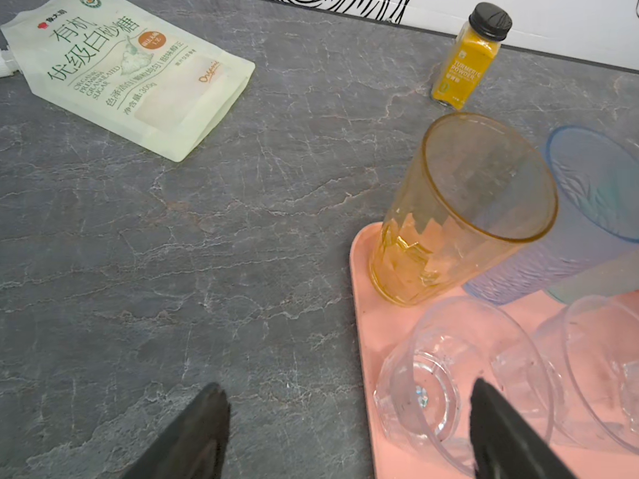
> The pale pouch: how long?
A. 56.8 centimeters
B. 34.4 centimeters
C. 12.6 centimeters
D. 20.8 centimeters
D
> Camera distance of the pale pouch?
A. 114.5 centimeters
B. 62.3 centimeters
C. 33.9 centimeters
C
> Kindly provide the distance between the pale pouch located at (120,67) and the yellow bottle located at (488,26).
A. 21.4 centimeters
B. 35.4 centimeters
B
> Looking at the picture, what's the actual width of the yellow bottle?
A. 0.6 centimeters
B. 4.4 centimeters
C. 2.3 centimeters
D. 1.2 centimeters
B
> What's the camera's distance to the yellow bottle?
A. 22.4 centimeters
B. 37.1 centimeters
B
